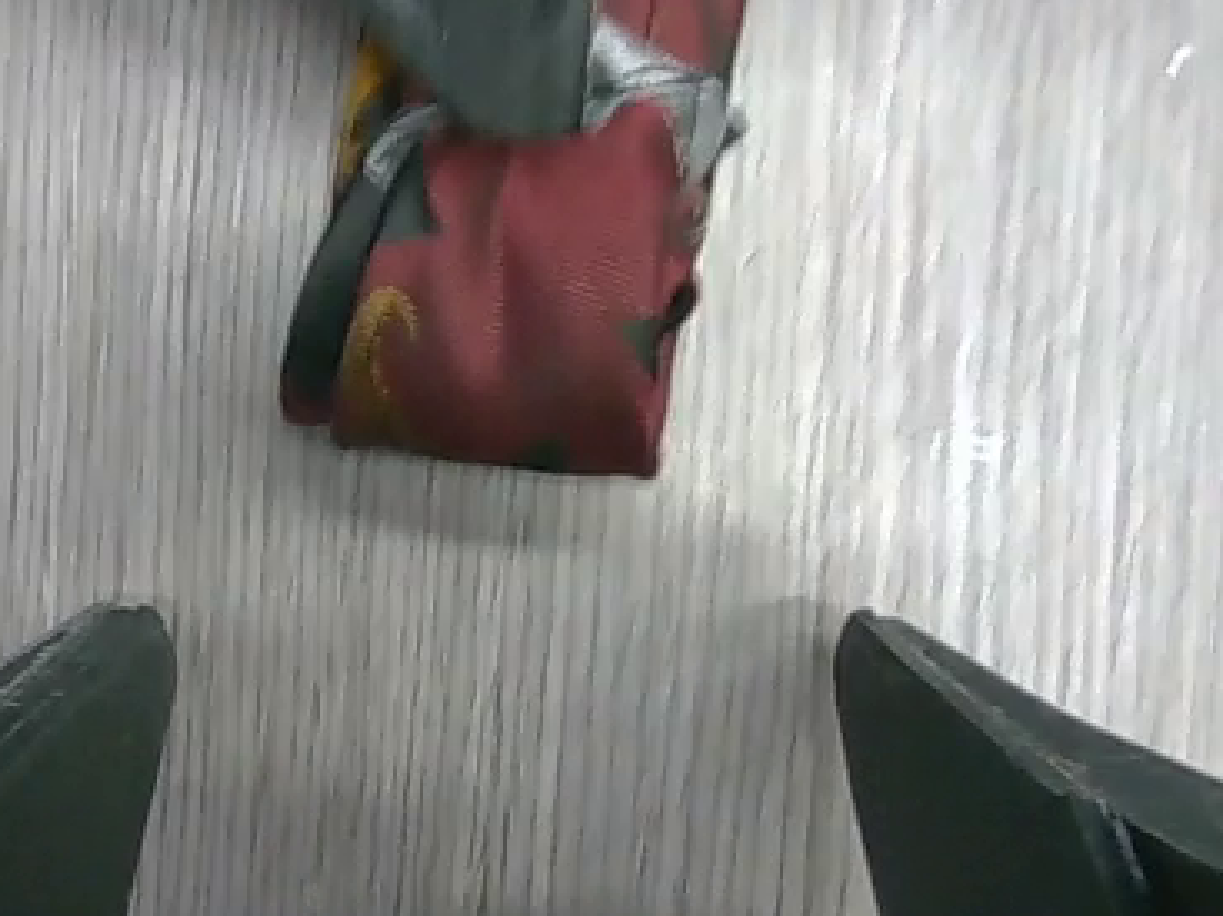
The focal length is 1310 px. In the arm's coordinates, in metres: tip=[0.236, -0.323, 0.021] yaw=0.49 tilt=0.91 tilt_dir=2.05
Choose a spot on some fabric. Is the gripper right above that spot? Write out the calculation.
Fabric: pixel (498, 298)
Going straight down, the gripper lands at: (503, 641)
Gap right in the image ≈ -0.001 m
Gap up in the image ≈ 0.037 m
Image right, in the arm's axes = (cos(yaw), sin(yaw)) = (cos(0.49), sin(0.49)) = (0.882, 0.471)
Image up, in the arm's axes = (-sin(yaw), cos(yaw)) = (-0.471, 0.882)
Move = gap right * image right + gap up * image up = -0.001 * (0.882, 0.471) + 0.037 * (-0.471, 0.882) = (-0.018, 0.032) m
New position = tip + move = (0.236, -0.323) + (-0.018, 0.032) = (0.218, -0.291) m
Distance to move = sqrt((-0.018)^2 + 0.032^2) = 0.037 m
Lined up (within 0.02 m)? 0.037 >= 0.02, so no
